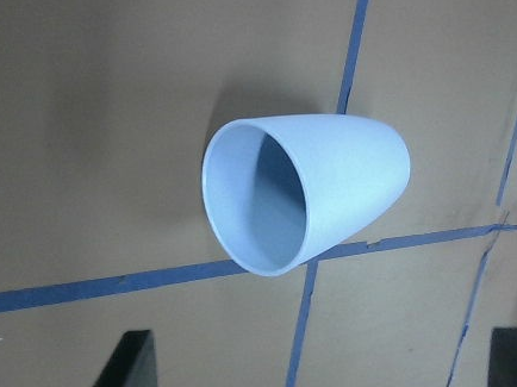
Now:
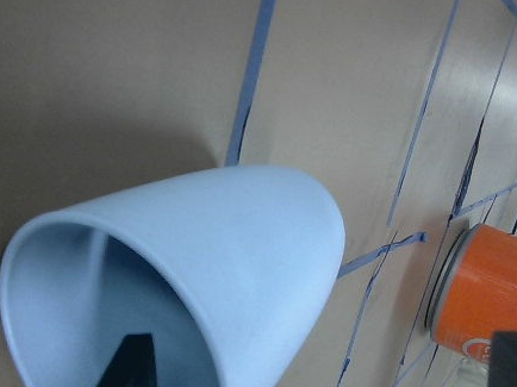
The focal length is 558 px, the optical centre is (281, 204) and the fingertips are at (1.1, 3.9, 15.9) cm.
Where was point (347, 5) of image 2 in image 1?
[429, 14]
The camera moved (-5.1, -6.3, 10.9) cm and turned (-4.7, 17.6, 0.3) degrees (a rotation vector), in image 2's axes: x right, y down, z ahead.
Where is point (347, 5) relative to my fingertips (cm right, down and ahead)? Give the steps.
Match in image 1: (429, 14)
Lens distortion: small
Corrected for the turn = (429, 14) rotated by (4.7, -17.6, -0.3) degrees = (255, -32)
Disparity in x = 255 − 347 = -92 px
Pixels from centre = 255 − 281 = -26 px
Depth = (focal length × move right − pixels from centre × move ahead) ÷ disparity = (558 × (-5.1) − (-26) × 10.9) ÷ (-92) = (-2845.8 − (-283.4)) ÷ (-92) = -2562.4 ÷ (-92) = 27.9 cm
Right of the camera = (x − centre x) × depth ÷ focal length = (347 − 281) × 27.9 ÷ 558 = 3.3 cm
Down from the camera = (y − centre y) × depth ÷ focal length = (5 − 204) × 27.9 ÷ 558 = -9.9 cm
From the fingertips = (right, down, depth) − fingertips = (3.3, -9.9, 27.9) − (1.1, 3.9, 15.9) = (2.2, -13.8, 12.0) cm
Is that point where the fingertips would close? no
